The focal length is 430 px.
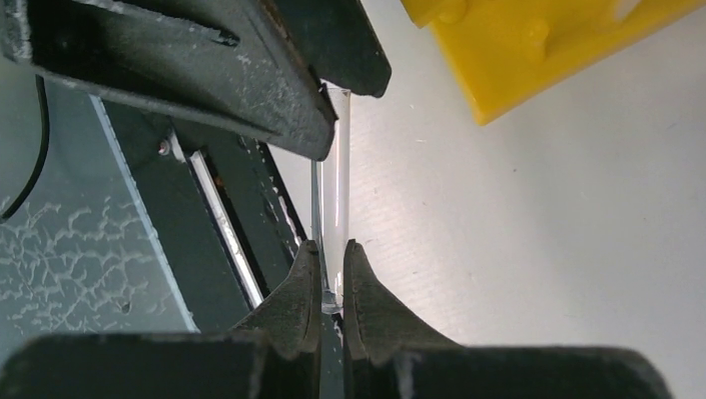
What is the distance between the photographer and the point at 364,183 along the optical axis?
0.267 meters

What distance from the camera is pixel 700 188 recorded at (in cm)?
20.4

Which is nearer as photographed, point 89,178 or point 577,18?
point 577,18

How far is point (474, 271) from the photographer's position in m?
0.249

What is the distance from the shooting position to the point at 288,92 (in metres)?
0.107

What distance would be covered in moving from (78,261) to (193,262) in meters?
0.133

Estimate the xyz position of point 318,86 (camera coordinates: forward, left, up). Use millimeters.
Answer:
(109, 9, 29)

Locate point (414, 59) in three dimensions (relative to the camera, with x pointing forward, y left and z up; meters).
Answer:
(0.244, -0.034, 0.079)

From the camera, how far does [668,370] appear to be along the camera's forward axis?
8.66 inches

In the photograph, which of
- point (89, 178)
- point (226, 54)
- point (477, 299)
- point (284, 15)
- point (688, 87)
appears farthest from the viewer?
point (89, 178)

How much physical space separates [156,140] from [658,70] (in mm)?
310

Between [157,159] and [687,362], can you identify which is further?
[157,159]

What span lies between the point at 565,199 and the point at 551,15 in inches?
3.57

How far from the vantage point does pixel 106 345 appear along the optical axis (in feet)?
0.108

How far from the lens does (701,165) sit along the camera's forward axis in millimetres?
203

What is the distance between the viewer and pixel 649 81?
0.673ft

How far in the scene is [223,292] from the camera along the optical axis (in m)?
0.315

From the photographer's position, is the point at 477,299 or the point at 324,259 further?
the point at 477,299

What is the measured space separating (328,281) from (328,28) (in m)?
0.093

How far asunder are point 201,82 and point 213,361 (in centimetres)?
9.5

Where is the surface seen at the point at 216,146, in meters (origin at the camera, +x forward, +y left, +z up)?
(0.301, 0.096, 0.037)

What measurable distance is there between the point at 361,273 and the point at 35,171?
38.1 centimetres

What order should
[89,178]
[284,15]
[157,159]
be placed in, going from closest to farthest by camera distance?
1. [284,15]
2. [157,159]
3. [89,178]
